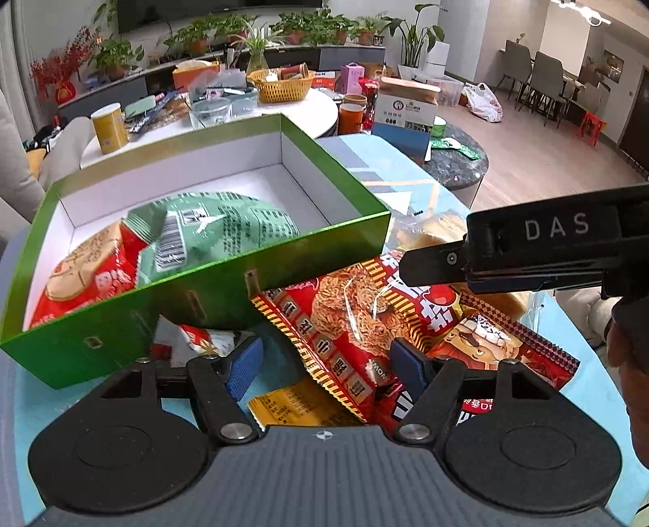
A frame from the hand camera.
Of the spot at pixel (425,239) and the box @ (260,280), the lower depth value goes to the box @ (260,280).
Along the camera's viewing axis, the spot at pixel (129,401) is 6.3 cm out.
The distance separating the spot at pixel (415,46) and the box @ (260,280) is roughly 315.8 cm.
Between the spot at pixel (362,105) and the spot at pixel (501,345), the distance is 85.0 cm.
The spot at pixel (501,345) and the spot at pixel (505,46) differ in depth, and the closer of them is the spot at pixel (501,345).
Of the spot at pixel (362,105) and the spot at pixel (415,46), the one in front from the camera's view is the spot at pixel (362,105).
Measured in 3D, the distance from the spot at pixel (425,239) to the spot at pixel (505,46) is 435.3 cm.
The spot at pixel (366,408) is at a depth of 14.2 cm.
